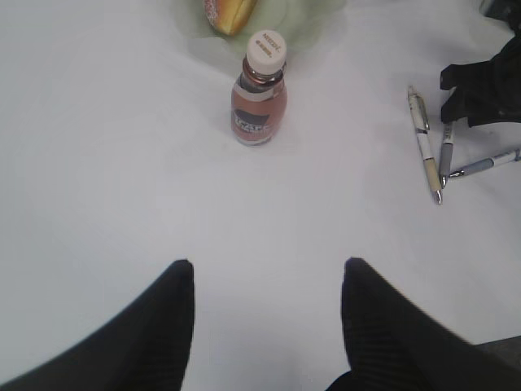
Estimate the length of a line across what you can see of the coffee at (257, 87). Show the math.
True size ~ 5.2 cm
Edges: (232, 87), (286, 87)
Size in the image = 286 - 232 = 54 px
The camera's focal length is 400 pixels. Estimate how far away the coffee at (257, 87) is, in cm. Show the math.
Distance from the camera = focal length * true size / size in the image = 400 * 5.2 / 54 = 38.5 cm
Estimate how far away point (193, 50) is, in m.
0.494
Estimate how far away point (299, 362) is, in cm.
42.2
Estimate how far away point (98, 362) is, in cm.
6.9
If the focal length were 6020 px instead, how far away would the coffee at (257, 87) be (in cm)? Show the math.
Distance from the camera = focal length * true size / size in the image = 6020 * 5.2 / 54 = 579.7 cm
